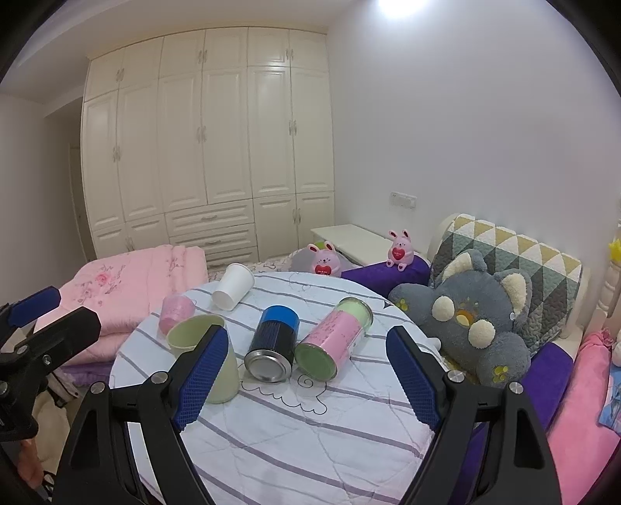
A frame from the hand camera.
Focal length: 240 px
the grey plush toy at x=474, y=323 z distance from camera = 0.610 m.
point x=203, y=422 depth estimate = 0.230 m.
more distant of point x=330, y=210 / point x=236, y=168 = Point x=330, y=210.
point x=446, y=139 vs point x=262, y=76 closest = Point x=446, y=139.
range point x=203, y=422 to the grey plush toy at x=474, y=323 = 0.761 m.
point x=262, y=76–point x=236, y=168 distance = 0.889 m.
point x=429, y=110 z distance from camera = 0.976 m.
